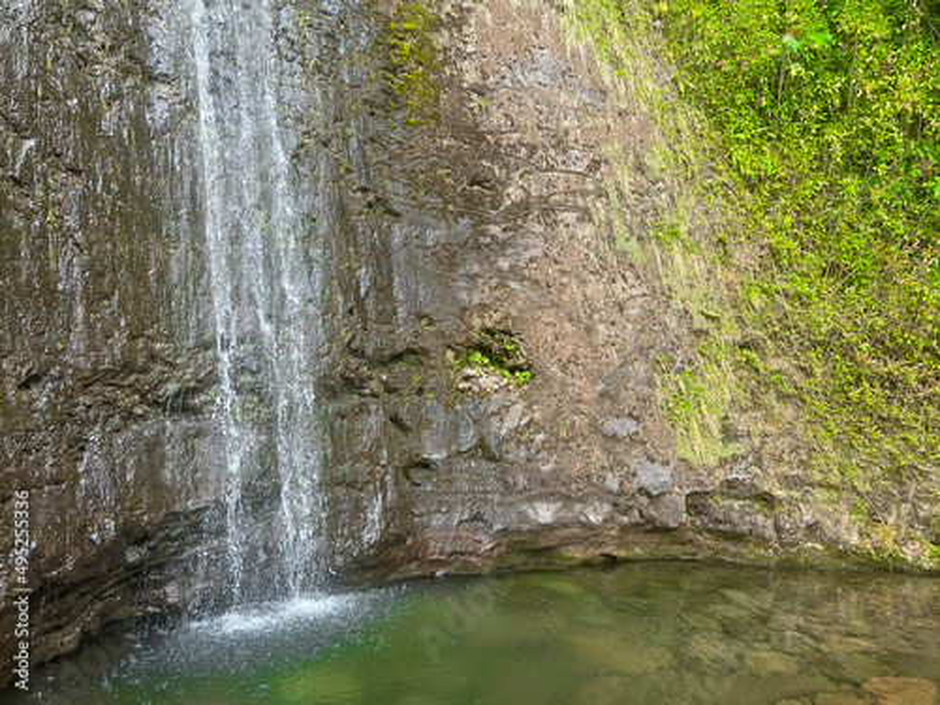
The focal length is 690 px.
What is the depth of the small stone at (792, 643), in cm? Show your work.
Endpoints: (771, 638), (817, 648)
Real span ≈ 27.6 cm
Span in pixels = √((817 - 771)² + (648 - 638)²) = 47 px
Depth = focal length × real span / span in pixels = 690 × 27.6 / 47 = 405.2 cm
